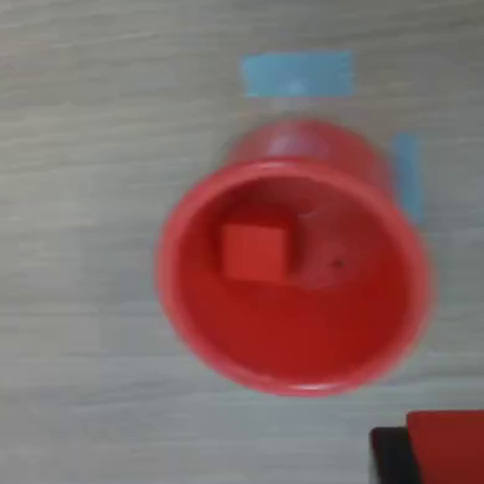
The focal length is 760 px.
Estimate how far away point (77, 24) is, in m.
0.305
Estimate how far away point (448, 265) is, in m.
0.339
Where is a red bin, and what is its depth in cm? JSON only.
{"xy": [295, 266], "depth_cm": 33.1}
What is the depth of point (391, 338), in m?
0.272
